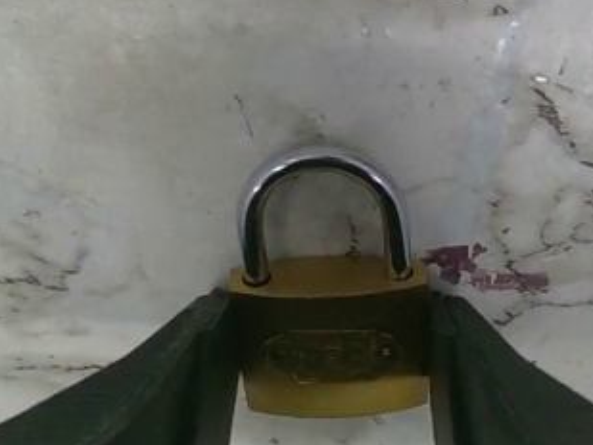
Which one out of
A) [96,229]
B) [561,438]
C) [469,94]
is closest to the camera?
[561,438]

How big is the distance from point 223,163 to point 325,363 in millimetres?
42

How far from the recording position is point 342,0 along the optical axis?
0.12 m

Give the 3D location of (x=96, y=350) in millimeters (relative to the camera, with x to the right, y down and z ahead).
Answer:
(-42, 27, 163)

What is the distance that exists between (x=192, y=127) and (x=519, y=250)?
6.5 cm

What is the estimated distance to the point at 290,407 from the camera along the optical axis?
0.15 meters

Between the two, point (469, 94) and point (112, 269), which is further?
point (112, 269)

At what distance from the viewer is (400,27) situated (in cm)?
12.0

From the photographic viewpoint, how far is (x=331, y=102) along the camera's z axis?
0.13 metres

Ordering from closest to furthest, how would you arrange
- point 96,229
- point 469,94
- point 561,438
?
point 561,438 < point 469,94 < point 96,229

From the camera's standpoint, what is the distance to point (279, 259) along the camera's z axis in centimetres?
14.6

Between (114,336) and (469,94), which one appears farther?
(114,336)

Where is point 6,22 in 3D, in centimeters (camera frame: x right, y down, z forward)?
(-4.7, -3.2, 12.6)

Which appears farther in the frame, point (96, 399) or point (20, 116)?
point (20, 116)

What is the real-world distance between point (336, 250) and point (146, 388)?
0.188 ft

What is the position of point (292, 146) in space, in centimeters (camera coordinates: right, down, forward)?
(0.0, -1.3, 13.3)

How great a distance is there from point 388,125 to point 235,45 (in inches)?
1.14

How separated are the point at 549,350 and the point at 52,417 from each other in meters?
0.10

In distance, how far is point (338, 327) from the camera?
13.8 cm

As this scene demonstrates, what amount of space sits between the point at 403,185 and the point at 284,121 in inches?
0.96

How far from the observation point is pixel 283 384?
14.6 centimetres

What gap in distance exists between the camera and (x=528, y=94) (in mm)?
124

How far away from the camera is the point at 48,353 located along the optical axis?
0.17 metres
